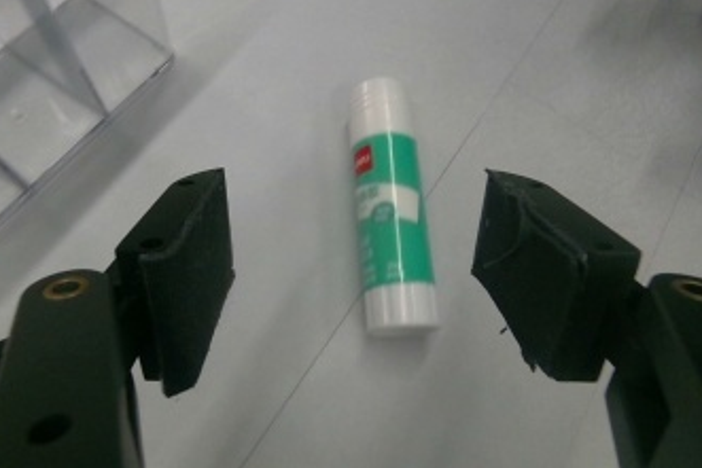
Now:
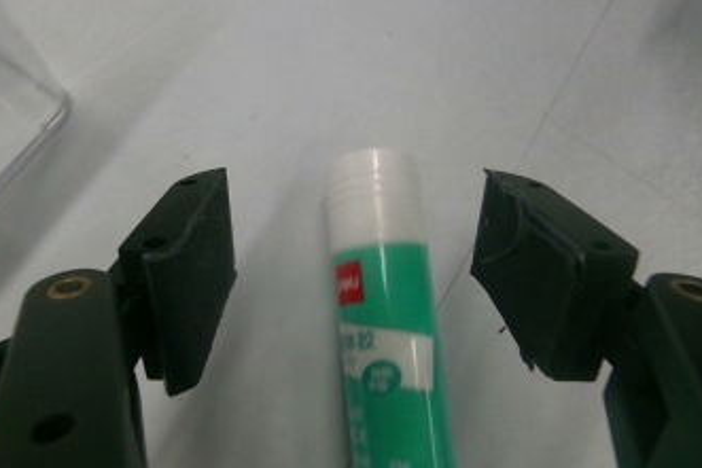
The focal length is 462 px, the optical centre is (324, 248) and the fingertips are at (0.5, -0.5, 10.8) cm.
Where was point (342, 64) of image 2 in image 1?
[360, 39]
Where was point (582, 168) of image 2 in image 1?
[532, 115]
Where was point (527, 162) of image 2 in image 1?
[491, 109]
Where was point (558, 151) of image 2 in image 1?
[515, 103]
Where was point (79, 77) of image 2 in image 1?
[181, 40]
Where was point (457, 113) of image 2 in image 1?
[441, 75]
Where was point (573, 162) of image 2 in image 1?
[526, 110]
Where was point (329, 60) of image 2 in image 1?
[351, 36]
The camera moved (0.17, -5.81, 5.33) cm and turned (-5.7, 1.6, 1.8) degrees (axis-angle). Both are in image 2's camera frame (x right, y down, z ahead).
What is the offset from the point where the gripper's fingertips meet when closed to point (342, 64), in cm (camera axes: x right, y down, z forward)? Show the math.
In image 1: (360, 39)
Lens distortion: small
With the camera's turn undone = (360, 39) rotated by (5.7, -1.6, -1.8) degrees = (341, -20)
Disparity in y = -20 − 64 = -84 px
Pixels from centre = -20 − 248 = -268 px
Depth = (focal length × move down − pixels from centre × move ahead) ÷ disparity = (462 × (-5.81) − (-268) × 5.33) ÷ (-84) = (-2684.22 − (-1428.44)) ÷ (-84) = -1255.78 ÷ (-84) = 14.9 cm
Right of the camera = (x − centre x) × depth ÷ focal length = (342 − 324) × 14.9 ÷ 462 = 0.6 cm
Down from the camera = (y − centre y) × depth ÷ focal length = (64 − 248) × 14.9 ÷ 462 = -5.9 cm
Offset = (right, down, depth) − fingertips = (0.6, -5.9, 14.9) − (0.5, -0.5, 10.8) = (0.1, -5.4, 4.1) cm
Between the fingers? no
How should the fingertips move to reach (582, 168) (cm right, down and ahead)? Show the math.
In image 1: (532, 115)
Lens distortion: small
With the camera's turn undone = (532, 115) rotated by (5.7, -1.6, -1.8) degrees = (519, 59)
Disparity in y = 59 − 168 = -109 px
Pixels from centre = 59 − 248 = -189 px
Depth = (focal length × move down − pixels from centre × move ahead) ÷ disparity = (462 × (-5.81) − (-189) × 5.33) ÷ (-109) = (-2684.22 − (-1007.37)) ÷ (-109) = -1676.85 ÷ (-109) = 15.4 cm
Right of the camera = (x − centre x) × depth ÷ focal length = (582 − 324) × 15.4 ÷ 462 = 8.6 cm
Down from the camera = (y − centre y) × depth ÷ focal length = (168 − 248) × 15.4 ÷ 462 = -2.7 cm
Offset = (right, down, depth) − fingertips = (8.6, -2.7, 15.4) − (0.5, -0.5, 10.8) = (8.1, -2.2, 4.6) cm
Between the fingers? no
